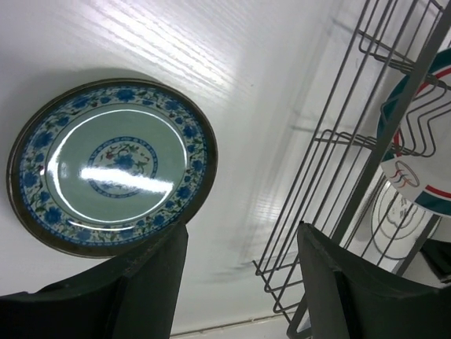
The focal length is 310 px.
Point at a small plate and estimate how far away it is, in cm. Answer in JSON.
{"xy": [114, 161], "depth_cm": 23.5}
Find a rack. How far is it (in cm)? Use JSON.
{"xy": [338, 184], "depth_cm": 44.6}
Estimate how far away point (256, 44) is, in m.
0.26
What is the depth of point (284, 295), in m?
0.53
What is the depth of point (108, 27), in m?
0.19
